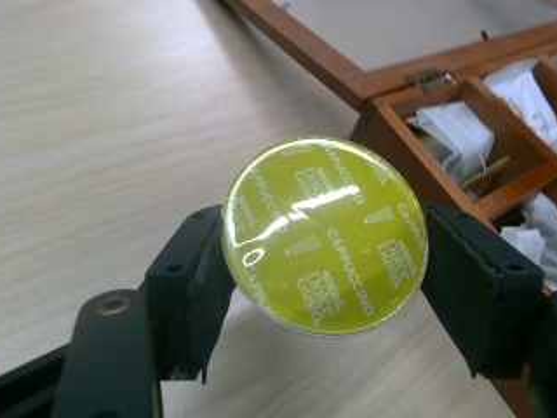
Could you estimate how far point (536, 349) is from the camera (mm)? Just the number.
67

In this picture, how far from the camera is point (293, 86) (mm)? Just the number.
235

the depth at point (401, 328) (mm)? Just the number.
166

